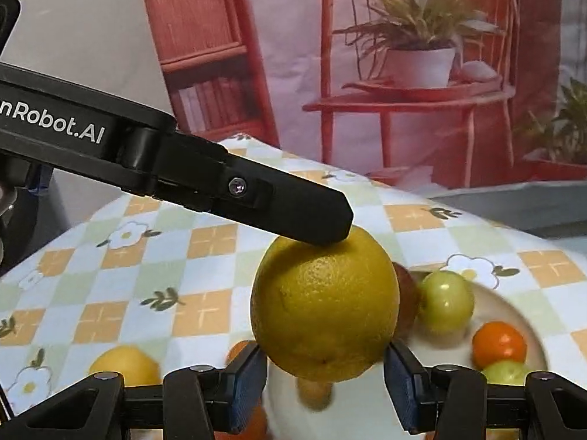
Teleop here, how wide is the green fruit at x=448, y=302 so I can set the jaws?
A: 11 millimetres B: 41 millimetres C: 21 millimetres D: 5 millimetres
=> B
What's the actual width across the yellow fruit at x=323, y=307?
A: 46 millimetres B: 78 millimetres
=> A
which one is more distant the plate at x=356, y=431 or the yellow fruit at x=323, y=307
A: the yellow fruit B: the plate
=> B
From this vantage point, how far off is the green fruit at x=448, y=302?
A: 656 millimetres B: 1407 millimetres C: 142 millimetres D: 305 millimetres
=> D
